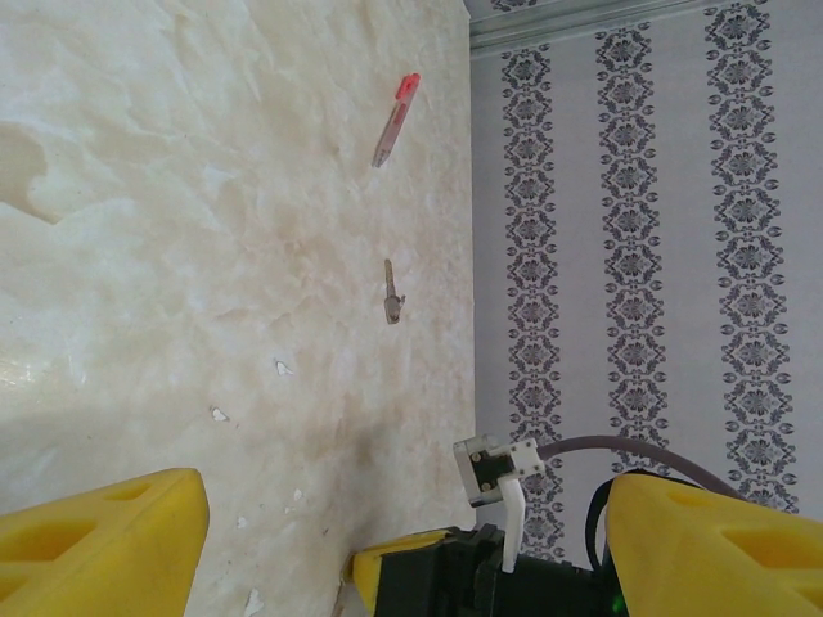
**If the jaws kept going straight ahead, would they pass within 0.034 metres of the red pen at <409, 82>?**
no

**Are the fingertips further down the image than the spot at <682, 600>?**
No.

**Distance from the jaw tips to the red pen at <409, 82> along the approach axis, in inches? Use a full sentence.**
The along-axis distance from the fingertips to the red pen at <409, 82> works out to 17.2 inches.

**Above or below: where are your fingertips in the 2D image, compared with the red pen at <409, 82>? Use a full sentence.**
The fingertips appear below the red pen at <409, 82> in the 2D image.

